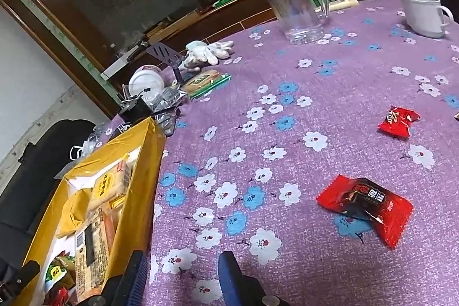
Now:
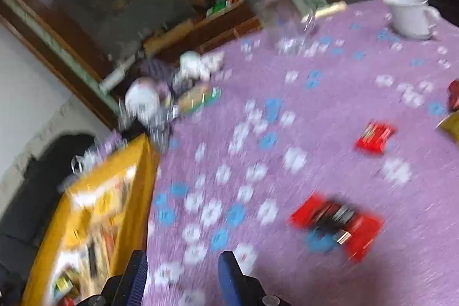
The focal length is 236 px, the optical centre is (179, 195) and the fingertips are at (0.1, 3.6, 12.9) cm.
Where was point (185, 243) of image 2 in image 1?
[196, 227]
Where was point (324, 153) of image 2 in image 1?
[345, 137]
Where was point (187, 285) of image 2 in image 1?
[200, 274]
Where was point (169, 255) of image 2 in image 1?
[179, 240]
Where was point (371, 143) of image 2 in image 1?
[393, 128]
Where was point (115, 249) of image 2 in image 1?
[117, 232]
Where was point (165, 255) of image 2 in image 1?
[174, 240]
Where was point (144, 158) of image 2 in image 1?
[148, 141]
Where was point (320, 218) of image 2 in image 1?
[348, 201]
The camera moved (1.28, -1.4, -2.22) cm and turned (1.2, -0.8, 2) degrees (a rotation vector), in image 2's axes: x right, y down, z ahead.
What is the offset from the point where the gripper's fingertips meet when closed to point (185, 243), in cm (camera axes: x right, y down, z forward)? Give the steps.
Same point in image 1: (196, 227)
Lens distortion: small
Corrected for the turn = (196, 227) rotated by (-1.2, 0.8, -2) degrees = (201, 231)
Disparity in x = 201 − 185 = 16 px
Pixels from centre = 201 − 179 = 22 px
Depth = (focal length × move right − pixels from centre × move ahead) / disparity = (236 × 1.28 − 22 × (-2.22)) / 16 = (302.08 − (-48.84)) / 16 = 350.92 / 16 = 21.9 cm
Right of the camera = (x − centre x) × depth / focal length = (185 − 179) × 21.9 / 236 = 0.6 cm
Down from the camera = (y − centre y) × depth / focal length = (243 − 195) × 21.9 / 236 = 4.5 cm
Offset = (right, down, depth) − fingertips = (0.6, 4.5, 21.9) − (0.1, 3.6, 12.9) = (0.5, 0.9, 9.0) cm
Between the fingers? no
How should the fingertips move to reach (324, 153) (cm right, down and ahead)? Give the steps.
Same point in image 1: (345, 137)
Lens distortion: too large to triangulate
Estimated depth ≈ 18.3 cm
Right of the camera ≈ 13.2 cm
Down from the camera ≈ -3.8 cm
Offset = (right, down, depth) − fingertips = (13.2, -3.8, 18.3) − (0.1, 3.6, 12.9) = (13.1, -7.4, 5.4) cm
Between the fingers? no
